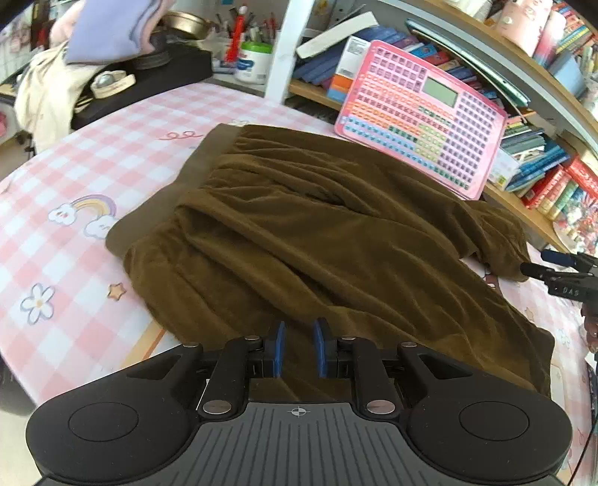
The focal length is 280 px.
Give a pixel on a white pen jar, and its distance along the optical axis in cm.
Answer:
(254, 62), 51.4 cm

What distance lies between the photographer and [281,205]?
0.802ft

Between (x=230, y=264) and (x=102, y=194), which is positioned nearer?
(x=230, y=264)

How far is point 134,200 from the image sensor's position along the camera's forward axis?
24.5 cm

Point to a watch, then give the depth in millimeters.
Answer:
(118, 86), 337 millimeters

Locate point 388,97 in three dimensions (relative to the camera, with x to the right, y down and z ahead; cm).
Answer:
(16.1, -29.1, 42.8)

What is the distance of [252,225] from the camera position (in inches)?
8.67

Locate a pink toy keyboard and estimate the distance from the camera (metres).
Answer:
[422,112], 0.429 metres

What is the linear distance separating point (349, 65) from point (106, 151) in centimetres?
44.2

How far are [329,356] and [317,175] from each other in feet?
0.714

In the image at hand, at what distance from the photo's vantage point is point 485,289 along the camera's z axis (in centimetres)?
26.4

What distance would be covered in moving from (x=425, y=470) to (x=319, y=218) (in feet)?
0.732

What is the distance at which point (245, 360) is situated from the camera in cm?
8.4

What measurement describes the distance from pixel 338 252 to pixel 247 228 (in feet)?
0.268

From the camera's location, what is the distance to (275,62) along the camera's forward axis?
1.484 ft

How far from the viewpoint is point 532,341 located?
24.0 cm

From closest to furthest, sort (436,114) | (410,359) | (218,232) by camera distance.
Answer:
(410,359) → (218,232) → (436,114)

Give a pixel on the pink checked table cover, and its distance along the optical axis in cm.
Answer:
(93, 157), 27.0 cm

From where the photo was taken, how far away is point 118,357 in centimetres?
15.2

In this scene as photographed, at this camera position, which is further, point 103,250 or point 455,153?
point 455,153

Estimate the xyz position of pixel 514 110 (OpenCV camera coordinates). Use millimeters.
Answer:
(451, -310, 397)
